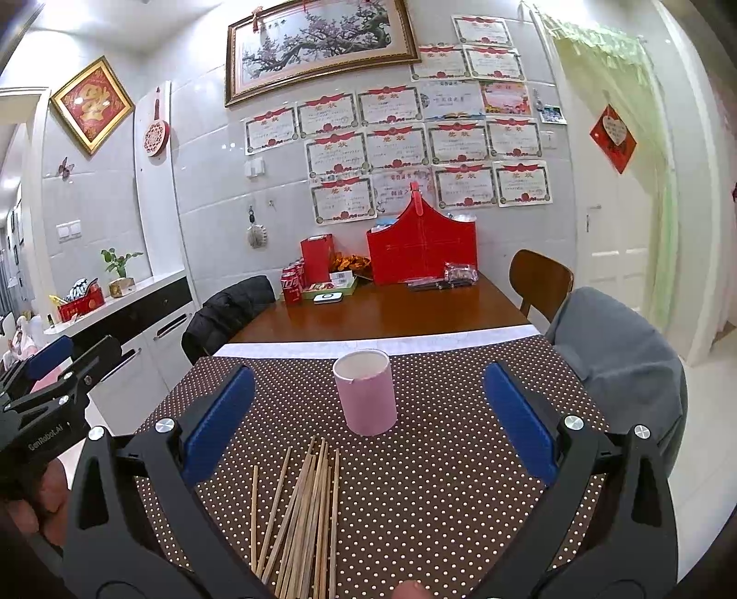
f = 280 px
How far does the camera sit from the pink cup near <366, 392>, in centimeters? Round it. 34 centimeters
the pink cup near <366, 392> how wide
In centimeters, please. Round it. 8 centimeters
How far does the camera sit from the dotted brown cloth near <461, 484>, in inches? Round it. 11 inches
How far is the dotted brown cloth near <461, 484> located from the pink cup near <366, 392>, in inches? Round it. 7 inches
